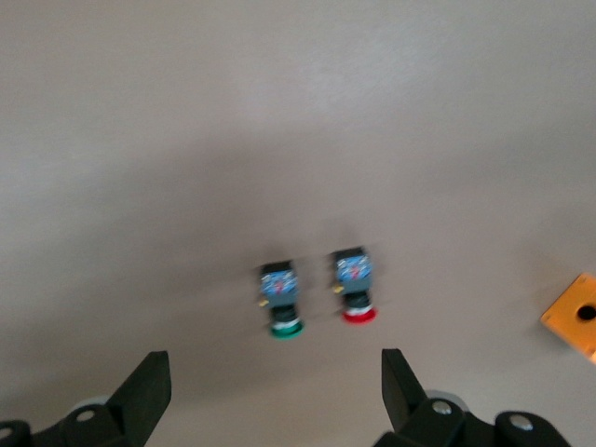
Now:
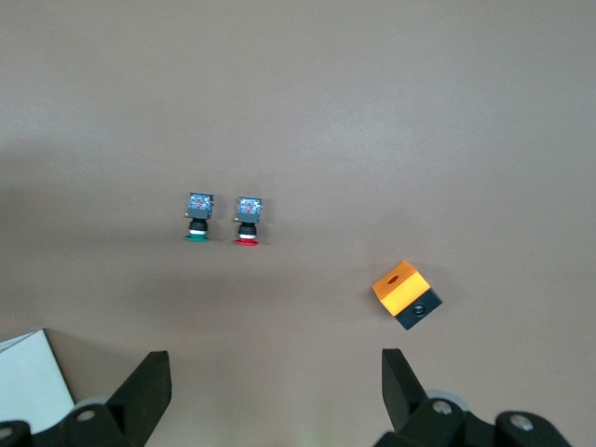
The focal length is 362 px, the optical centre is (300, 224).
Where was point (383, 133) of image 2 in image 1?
[531, 99]
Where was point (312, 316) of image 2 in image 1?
[462, 374]
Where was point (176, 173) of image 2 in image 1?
[227, 245]
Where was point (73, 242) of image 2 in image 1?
[112, 373]
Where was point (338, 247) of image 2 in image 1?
[485, 280]
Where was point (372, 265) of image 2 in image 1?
[536, 292]
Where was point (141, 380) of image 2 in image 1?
on the gripper
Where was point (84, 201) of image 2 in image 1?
[107, 318]
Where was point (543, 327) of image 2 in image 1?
out of view
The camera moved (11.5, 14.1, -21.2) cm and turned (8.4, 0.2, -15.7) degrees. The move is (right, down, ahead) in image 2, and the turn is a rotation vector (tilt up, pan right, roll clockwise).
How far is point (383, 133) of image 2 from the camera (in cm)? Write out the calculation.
In image 1: (531, 99)
Lens distortion: small
With the camera's turn undone = (531, 99) rotated by (-8.4, -0.2, 15.7) degrees = (541, 220)
Disparity in x = 541 - 383 = 158 px
Pixels from centre = 541 - 300 = 241 px
Depth = (focal length * move right - pixels from centre * move ahead) / disparity = (362 * 11.5 - 241 * (-21.2)) / 158 = (4163 - (-5109.2)) / 158 = 9272.2 / 158 = 58.7 cm
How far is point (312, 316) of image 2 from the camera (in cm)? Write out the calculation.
In image 1: (462, 374)
Lens distortion: small
With the camera's turn undone = (462, 374) rotated by (-8.4, -0.2, 15.7) degrees = (416, 483)
Disparity in y = 483 - 316 = 167 px
Pixels from centre = 483 - 224 = 259 px
Depth = (focal length * move down - pixels from centre * move ahead) / disparity = (362 * 14.1 - 259 * (-21.2)) / 167 = (5104.2 - (-5490.8)) / 167 = 10595 / 167 = 63.4 cm
